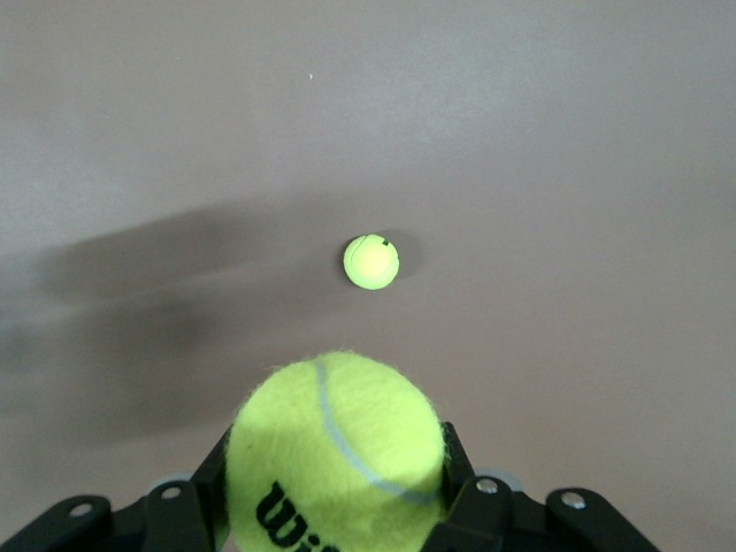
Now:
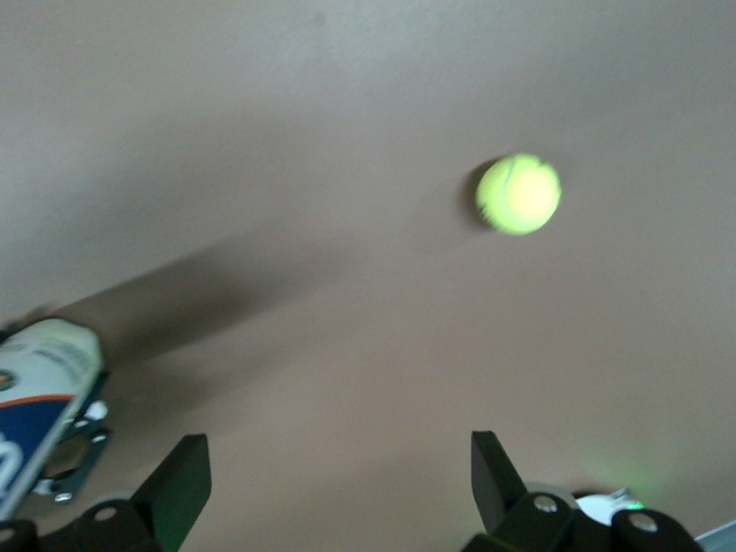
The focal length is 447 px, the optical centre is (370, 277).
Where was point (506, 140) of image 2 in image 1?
[375, 224]
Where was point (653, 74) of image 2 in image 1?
[490, 198]
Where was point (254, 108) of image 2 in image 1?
[202, 173]
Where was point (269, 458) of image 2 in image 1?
[172, 427]
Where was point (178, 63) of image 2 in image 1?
[161, 140]
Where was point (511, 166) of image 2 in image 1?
[362, 241]
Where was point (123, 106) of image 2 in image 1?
[123, 158]
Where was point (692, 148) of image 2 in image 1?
[526, 257]
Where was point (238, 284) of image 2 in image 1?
[173, 286]
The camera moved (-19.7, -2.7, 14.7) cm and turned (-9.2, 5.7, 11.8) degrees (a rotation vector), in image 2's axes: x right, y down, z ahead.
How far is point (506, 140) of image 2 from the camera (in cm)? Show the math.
Match in image 1: (375, 224)
Lens distortion: small
Without the rotation = (375, 224) rotated by (9.2, -5.7, -11.8) degrees = (311, 154)
Disparity in x = 311 - 506 = -195 px
Pixels from centre = 311 - 370 = -59 px
Depth = (focal length * move right - pixels from centre * move ahead) / disparity = (447 * (-19.7) - (-59) * 14.7) / (-195) = (-8805.9 - (-867.3)) / (-195) = -7938.6 / (-195) = 40.7 cm
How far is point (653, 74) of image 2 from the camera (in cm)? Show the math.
Match in image 1: (490, 198)
Lens distortion: small
Without the rotation = (490, 198) rotated by (9.2, -5.7, -11.8) degrees = (422, 105)
Disparity in x = 422 - 653 = -231 px
Pixels from centre = 422 - 370 = 52 px
Depth = (focal length * move right - pixels from centre * move ahead) / disparity = (447 * (-19.7) - 52 * 14.7) / (-231) = (-8805.9 - 764.4) / (-231) = -9570.3 / (-231) = 41.4 cm
